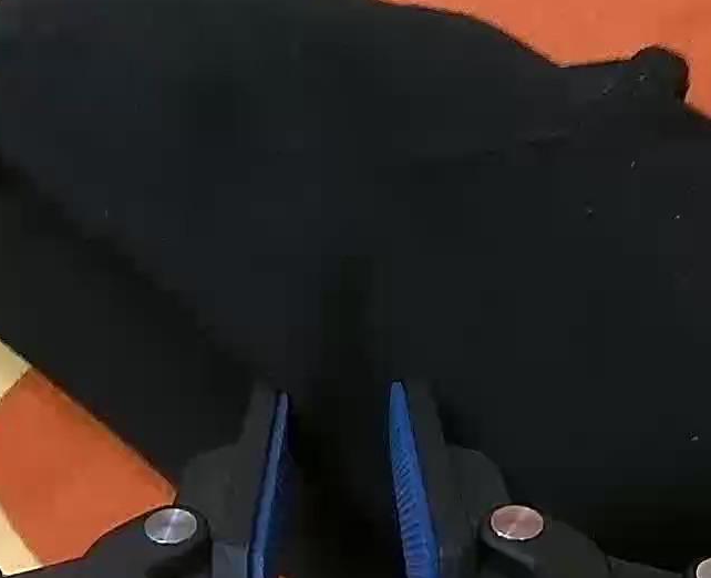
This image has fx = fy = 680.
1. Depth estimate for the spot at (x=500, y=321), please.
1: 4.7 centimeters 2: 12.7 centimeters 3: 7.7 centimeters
2
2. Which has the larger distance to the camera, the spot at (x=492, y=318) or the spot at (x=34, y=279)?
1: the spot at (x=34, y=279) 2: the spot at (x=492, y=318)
1
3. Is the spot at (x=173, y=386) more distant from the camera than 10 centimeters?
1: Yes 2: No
1
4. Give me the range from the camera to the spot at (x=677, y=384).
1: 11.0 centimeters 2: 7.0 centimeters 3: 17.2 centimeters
1
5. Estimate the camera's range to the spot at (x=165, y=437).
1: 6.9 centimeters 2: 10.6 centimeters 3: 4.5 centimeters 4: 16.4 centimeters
4
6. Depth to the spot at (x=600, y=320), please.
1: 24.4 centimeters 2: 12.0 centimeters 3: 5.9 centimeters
2
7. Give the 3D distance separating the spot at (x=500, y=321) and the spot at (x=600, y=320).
1.9 centimeters
